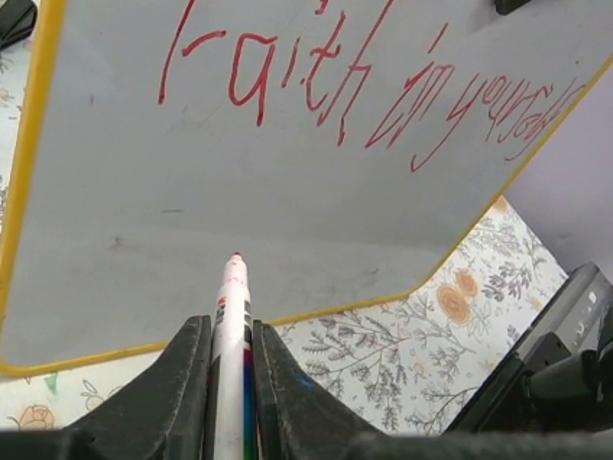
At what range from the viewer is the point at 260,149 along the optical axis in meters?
0.25

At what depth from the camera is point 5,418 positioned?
0.25m

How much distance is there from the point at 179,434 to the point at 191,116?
15.8cm

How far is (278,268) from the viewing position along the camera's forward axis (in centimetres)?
32.8

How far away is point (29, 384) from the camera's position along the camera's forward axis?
26.7 centimetres

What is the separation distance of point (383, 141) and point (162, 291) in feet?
0.45

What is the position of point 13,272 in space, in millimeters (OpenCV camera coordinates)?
(-116, 17, 212)

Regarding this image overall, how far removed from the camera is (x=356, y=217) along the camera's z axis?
0.34m

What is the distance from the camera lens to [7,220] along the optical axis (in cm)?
19.6

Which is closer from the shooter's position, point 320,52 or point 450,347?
point 320,52

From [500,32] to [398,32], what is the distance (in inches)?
2.72

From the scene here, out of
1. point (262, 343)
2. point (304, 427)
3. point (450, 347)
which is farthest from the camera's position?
point (450, 347)

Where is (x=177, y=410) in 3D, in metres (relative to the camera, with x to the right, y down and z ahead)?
(-0.020, 0.027, 0.084)

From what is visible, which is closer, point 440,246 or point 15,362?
point 15,362

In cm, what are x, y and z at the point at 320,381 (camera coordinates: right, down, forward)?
(0.9, 10.2, 38.2)

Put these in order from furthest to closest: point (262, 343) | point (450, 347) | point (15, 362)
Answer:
point (450, 347)
point (15, 362)
point (262, 343)

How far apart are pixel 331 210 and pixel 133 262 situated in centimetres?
11.6

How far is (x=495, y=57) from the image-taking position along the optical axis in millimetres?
301

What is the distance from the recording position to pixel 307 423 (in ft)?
0.26

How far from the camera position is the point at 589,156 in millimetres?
699

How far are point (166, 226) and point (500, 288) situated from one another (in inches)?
16.85

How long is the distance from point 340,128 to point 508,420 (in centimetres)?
31.9

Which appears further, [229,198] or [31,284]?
[229,198]
